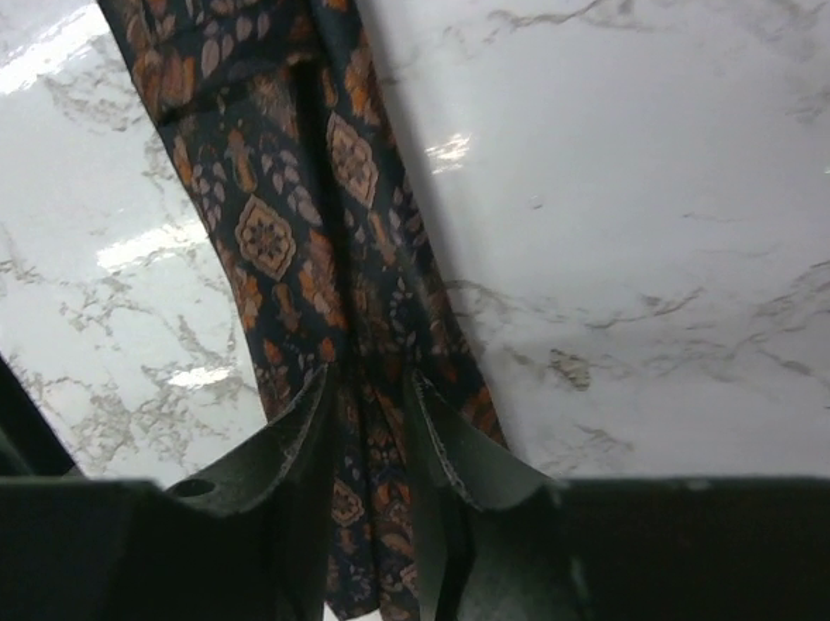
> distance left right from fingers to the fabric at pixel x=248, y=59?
left 2.5cm
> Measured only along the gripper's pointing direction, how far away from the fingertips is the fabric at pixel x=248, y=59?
3.5cm
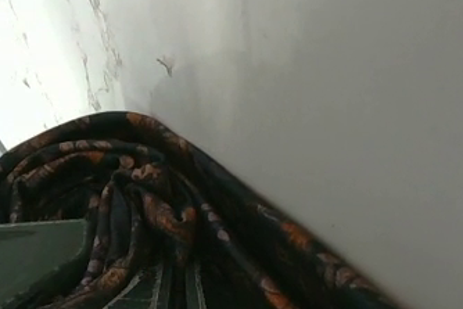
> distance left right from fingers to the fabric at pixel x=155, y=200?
left 0.6cm
